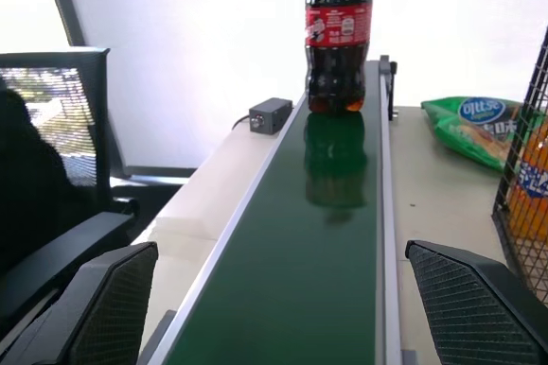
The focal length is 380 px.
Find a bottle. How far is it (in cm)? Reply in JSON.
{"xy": [335, 48], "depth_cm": 34.2}
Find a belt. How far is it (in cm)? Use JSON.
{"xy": [326, 301], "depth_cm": 16.5}
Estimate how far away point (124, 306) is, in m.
0.08
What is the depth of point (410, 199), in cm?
36.5
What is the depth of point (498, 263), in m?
0.08
